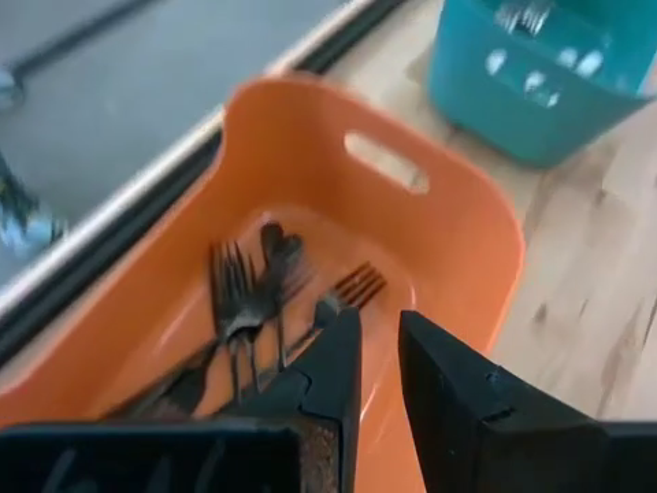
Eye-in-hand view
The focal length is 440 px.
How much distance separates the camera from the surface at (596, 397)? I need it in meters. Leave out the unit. 0.327
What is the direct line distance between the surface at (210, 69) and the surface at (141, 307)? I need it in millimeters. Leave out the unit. 1414
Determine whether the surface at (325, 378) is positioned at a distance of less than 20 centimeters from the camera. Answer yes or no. yes
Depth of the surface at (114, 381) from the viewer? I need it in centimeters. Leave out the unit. 28.3
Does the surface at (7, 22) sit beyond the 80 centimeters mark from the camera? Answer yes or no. yes
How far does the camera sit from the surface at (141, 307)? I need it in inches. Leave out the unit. 10.9
